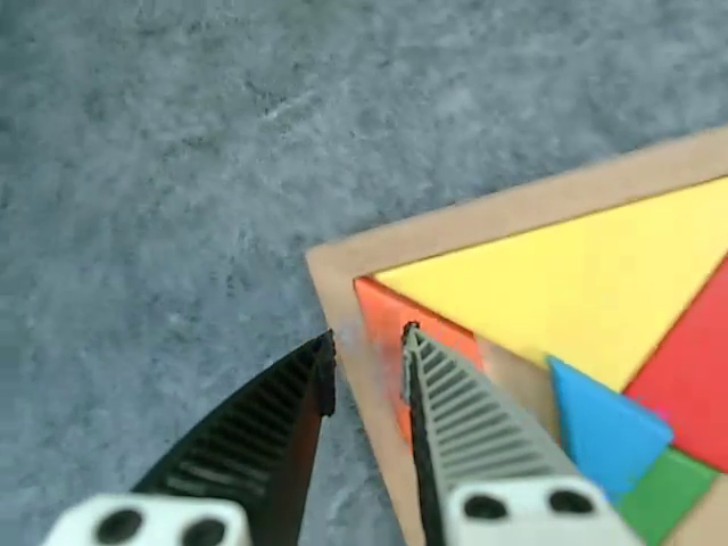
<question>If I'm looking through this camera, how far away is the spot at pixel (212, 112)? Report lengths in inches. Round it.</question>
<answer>5 inches.</answer>
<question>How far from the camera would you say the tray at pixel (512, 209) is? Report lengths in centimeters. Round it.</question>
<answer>12 centimeters.</answer>
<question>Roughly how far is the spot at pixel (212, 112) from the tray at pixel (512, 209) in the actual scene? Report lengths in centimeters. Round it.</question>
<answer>8 centimeters.</answer>
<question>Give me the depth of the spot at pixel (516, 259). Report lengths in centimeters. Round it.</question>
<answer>12 centimeters.</answer>
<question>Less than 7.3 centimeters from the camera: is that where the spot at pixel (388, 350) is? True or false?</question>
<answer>False.</answer>
